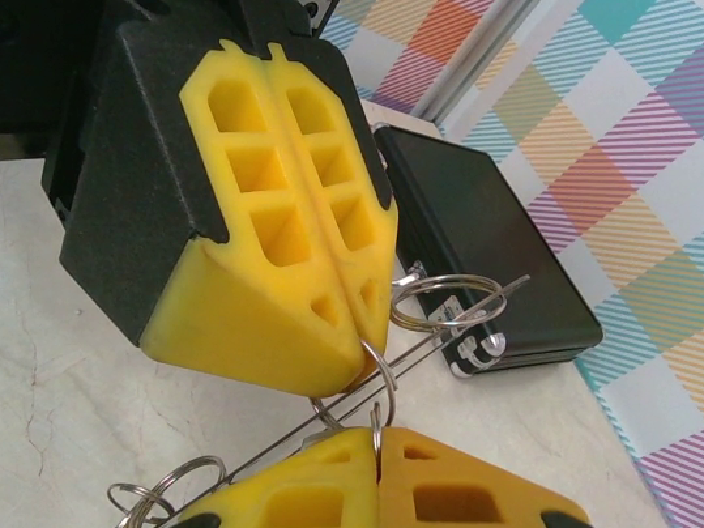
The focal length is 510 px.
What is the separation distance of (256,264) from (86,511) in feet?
0.846

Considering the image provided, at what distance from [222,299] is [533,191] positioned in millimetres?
708

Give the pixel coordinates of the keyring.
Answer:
[384,371]

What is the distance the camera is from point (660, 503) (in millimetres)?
557

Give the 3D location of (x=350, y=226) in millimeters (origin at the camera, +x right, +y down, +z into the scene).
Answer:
(0, -8, 109)

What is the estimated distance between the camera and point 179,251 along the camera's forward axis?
82 mm

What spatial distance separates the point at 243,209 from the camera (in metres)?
0.085

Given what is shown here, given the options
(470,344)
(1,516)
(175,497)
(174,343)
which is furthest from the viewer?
(470,344)

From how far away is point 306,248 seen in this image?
0.305 feet

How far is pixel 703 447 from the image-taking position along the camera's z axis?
0.529 metres

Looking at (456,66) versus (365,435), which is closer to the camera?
(365,435)

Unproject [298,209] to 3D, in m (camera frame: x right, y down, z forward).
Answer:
(-0.010, -0.010, 0.093)

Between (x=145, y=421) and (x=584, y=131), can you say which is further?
(x=584, y=131)

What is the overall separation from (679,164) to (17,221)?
647 mm

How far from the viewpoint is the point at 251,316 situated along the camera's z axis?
0.085m

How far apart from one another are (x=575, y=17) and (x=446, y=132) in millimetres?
260

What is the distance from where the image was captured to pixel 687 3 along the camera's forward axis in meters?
0.581

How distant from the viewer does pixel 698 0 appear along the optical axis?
22.52 inches
